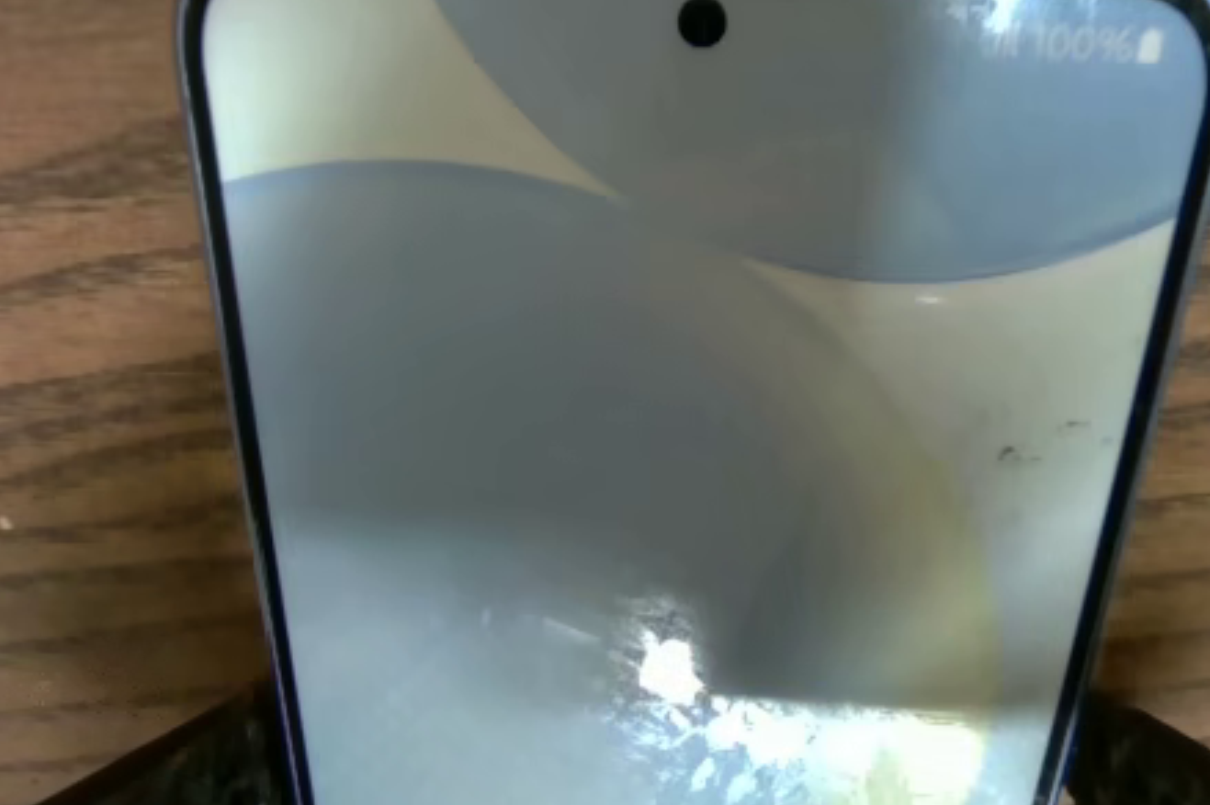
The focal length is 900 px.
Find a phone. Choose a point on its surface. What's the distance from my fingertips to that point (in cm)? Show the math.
Where the fingertips would meet: at (688, 746), depth: about 9.5 cm
Phone: at (704, 221), depth: about 6.8 cm
Forward = object depth - fingertip depth = 6.8 - 9.5 = -2.7 cm
Right of the fingertips: about 0.1 cm
Down from the fingertips: about -4.9 cm
Straight-line distance = sqrt(forward^2 + right^2 + down^2) = sqrt((-2.7)^2 + 0.1^2 + (-4.9)^2) = 5.6 cm
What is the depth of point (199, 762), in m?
0.080
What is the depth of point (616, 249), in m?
0.069
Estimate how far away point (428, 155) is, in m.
0.067
